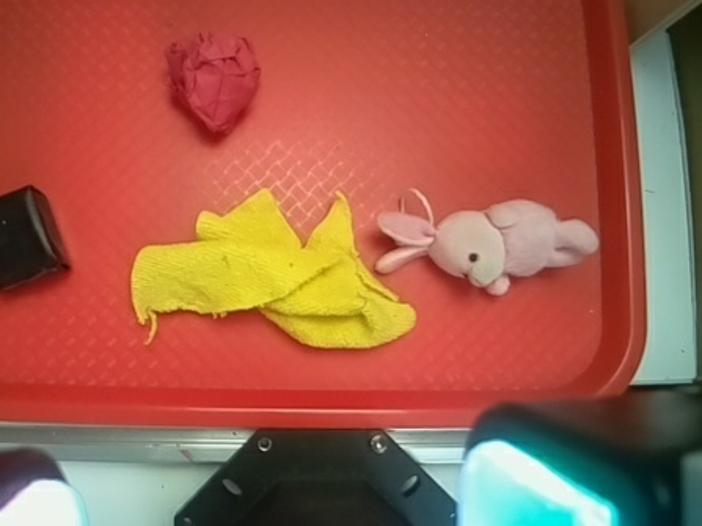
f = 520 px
Point (x=380, y=324) and point (x=552, y=93): which one is nearer to the camera?
Point (x=380, y=324).

Need to know the nearer one: point (x=504, y=368) or point (x=51, y=396).
Point (x=51, y=396).

Quick one: point (x=138, y=277) or point (x=650, y=233), which is farther out from the camera?
Point (x=650, y=233).

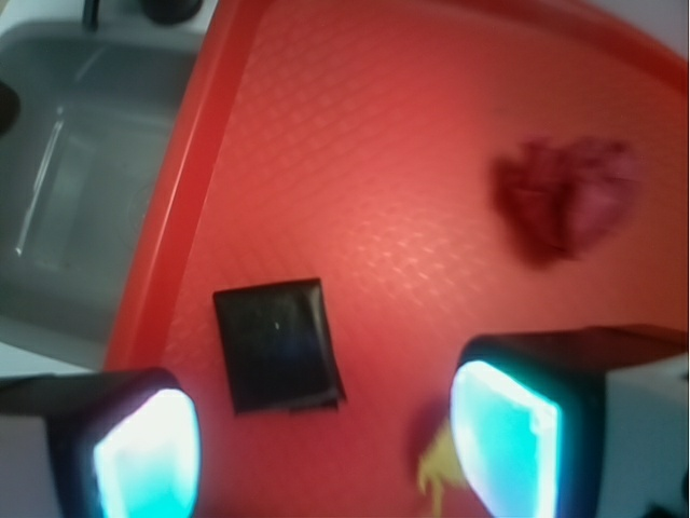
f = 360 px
Point (x=146, y=112) and point (x=140, y=267): which one is nearer to the camera?
Point (x=140, y=267).

Need to know the nearer one: point (x=437, y=448) or point (x=71, y=334).
Point (x=437, y=448).

